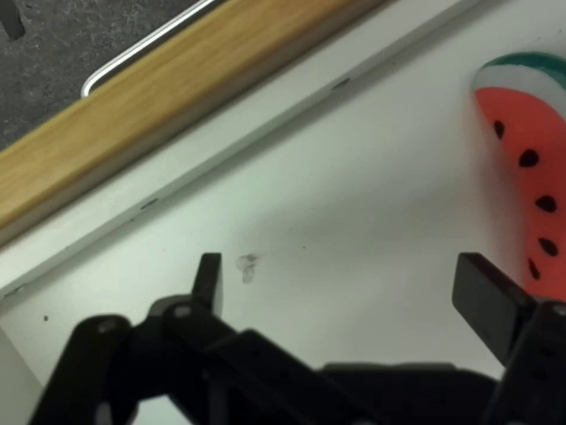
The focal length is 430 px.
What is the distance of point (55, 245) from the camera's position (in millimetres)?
155

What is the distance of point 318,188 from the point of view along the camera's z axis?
0.807 feet

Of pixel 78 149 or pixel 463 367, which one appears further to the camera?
pixel 463 367

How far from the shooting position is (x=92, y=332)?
0.335ft

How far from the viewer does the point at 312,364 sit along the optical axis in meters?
0.26

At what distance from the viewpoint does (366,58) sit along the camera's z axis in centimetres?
14.5

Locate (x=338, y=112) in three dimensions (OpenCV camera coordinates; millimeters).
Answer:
(30, -55, 241)

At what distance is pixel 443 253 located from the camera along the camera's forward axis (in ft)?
0.83

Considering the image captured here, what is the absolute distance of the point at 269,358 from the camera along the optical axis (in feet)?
0.30

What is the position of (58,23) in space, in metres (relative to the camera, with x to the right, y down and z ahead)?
(-0.465, -0.391, 0.867)

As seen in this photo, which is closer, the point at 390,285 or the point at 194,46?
the point at 194,46

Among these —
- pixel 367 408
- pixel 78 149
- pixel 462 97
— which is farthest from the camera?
pixel 462 97

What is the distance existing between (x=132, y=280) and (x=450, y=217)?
18.6 centimetres

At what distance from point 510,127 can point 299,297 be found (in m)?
0.14

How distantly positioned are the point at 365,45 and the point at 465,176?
0.13 m

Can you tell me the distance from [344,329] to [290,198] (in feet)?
0.28

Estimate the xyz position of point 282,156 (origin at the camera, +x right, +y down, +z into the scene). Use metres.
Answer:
(-0.001, -0.031, 0.243)

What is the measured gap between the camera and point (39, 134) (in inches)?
4.98

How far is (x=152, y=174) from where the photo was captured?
0.15 meters

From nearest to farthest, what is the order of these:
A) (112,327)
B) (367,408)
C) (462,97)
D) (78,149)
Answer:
(367,408)
(112,327)
(78,149)
(462,97)

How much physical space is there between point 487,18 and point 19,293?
0.30 m

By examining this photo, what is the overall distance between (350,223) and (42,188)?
16.6cm

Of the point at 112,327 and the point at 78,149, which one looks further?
the point at 78,149
